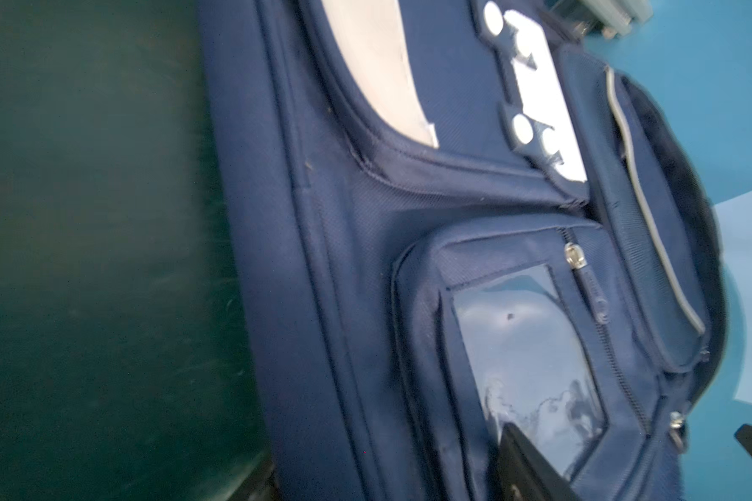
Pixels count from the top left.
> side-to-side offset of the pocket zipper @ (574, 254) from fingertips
0.086 metres to the right
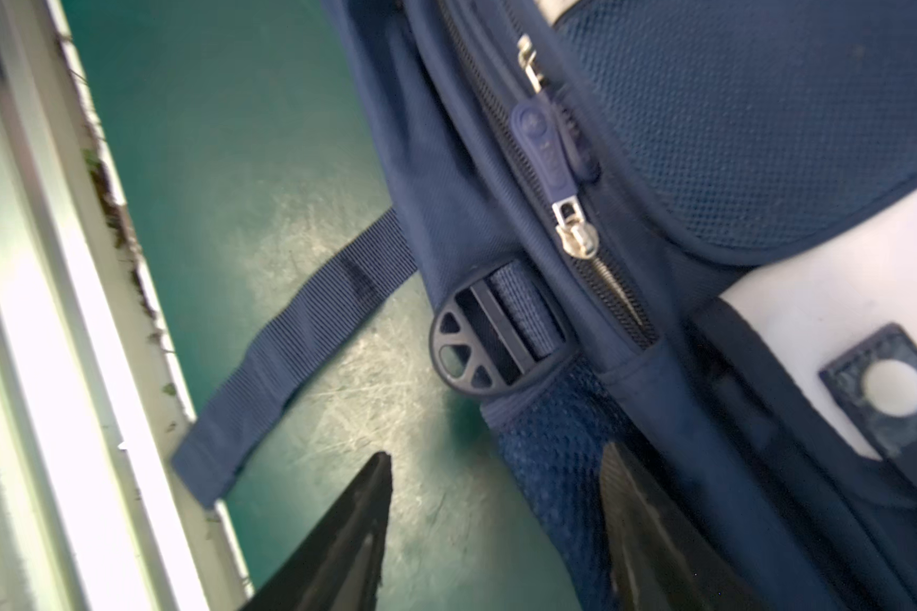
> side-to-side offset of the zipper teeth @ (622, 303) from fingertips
0.032 metres to the right
